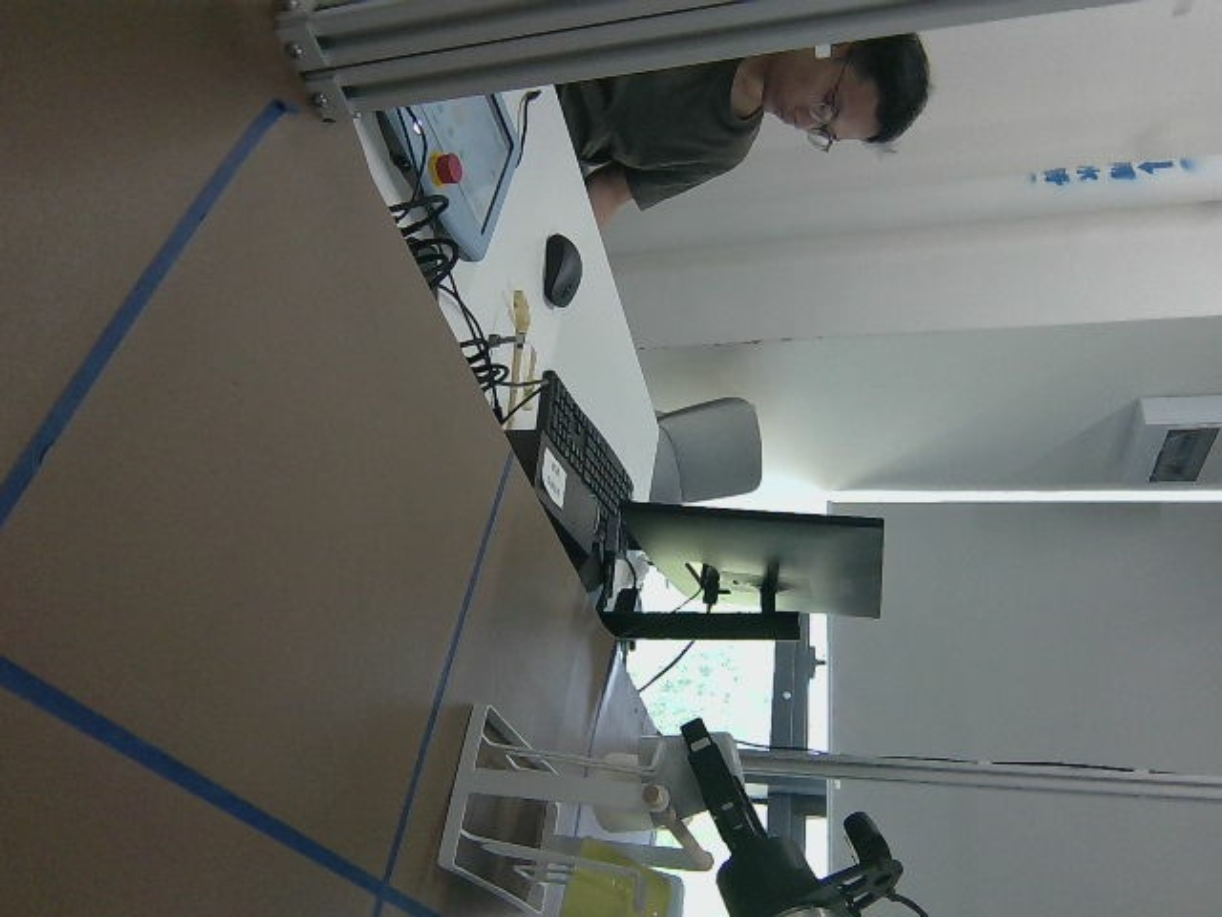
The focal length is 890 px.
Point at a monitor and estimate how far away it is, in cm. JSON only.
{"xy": [778, 562], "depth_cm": 118.0}
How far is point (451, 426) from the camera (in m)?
0.73
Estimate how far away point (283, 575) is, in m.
0.52
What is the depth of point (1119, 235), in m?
2.29
